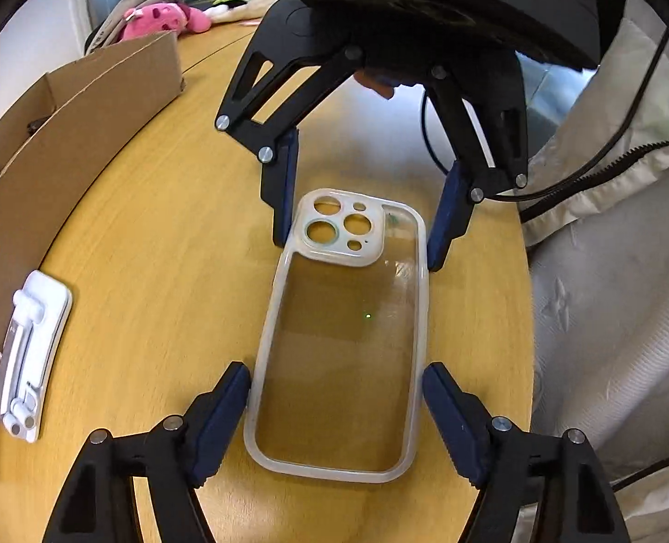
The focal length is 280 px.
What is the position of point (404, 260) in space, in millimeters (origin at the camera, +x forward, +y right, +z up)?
(157, 40, 6)

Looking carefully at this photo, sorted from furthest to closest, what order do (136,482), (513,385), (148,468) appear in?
(513,385) → (136,482) → (148,468)

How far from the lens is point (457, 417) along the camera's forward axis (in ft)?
0.251

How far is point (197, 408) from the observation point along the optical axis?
0.078 meters

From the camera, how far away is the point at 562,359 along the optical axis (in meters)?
0.130

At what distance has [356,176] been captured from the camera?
0.609 feet

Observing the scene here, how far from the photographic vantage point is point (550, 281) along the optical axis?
15.9cm

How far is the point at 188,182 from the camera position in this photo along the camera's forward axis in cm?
17.0

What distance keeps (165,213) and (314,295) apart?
0.111 m

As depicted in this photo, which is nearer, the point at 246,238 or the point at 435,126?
the point at 246,238

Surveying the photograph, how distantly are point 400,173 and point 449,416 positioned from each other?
0.538ft

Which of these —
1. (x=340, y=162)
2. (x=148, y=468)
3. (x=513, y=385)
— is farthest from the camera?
(x=340, y=162)

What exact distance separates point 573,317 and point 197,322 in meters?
0.223

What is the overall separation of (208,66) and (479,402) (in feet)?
1.410

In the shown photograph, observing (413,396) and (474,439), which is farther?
(413,396)

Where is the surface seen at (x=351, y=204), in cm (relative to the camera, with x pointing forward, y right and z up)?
(16.3, 1.0, 3.9)

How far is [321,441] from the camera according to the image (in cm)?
10.8

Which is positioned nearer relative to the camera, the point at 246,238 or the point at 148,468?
the point at 148,468

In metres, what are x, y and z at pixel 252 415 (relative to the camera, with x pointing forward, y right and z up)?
(0.108, -0.036, -0.062)

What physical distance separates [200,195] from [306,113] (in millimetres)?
96

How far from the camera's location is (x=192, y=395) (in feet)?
0.363

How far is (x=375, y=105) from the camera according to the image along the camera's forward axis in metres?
0.239
